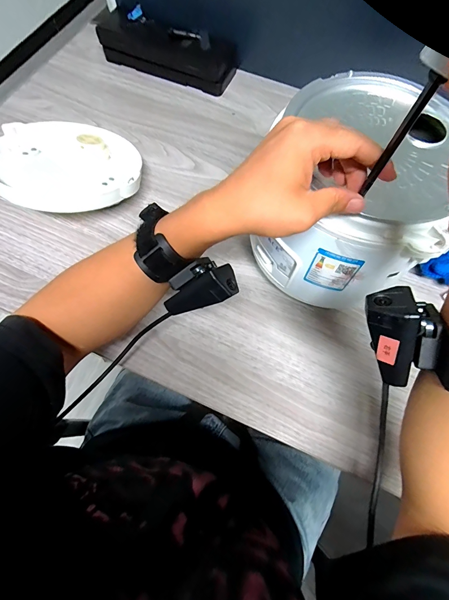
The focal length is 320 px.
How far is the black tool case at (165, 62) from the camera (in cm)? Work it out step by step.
Edges: (95, 27), (236, 72)
Physical size ≈ 27.6 cm
Apparent size = √((236 − 95)² + (72 − 27)²) = 148 px
Depth = focal length × physical size ÷ apparent size = 320 × 27.6 ÷ 148 = 59.7 cm
